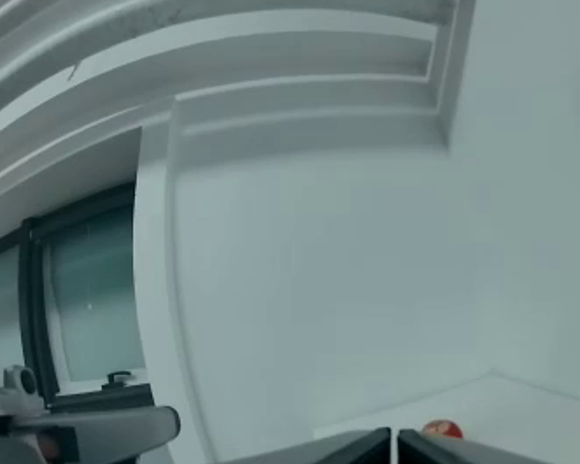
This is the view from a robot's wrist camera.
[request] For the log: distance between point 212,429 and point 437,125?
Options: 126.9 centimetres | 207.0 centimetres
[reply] 126.9 centimetres
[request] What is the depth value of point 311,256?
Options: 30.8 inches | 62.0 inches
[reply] 30.8 inches
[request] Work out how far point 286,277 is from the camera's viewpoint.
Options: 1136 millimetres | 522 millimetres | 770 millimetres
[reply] 770 millimetres
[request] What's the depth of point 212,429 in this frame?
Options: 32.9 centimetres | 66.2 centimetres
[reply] 66.2 centimetres
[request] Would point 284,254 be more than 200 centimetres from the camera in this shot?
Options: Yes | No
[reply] No
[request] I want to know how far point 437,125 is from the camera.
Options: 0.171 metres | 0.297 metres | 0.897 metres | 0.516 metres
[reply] 0.897 metres
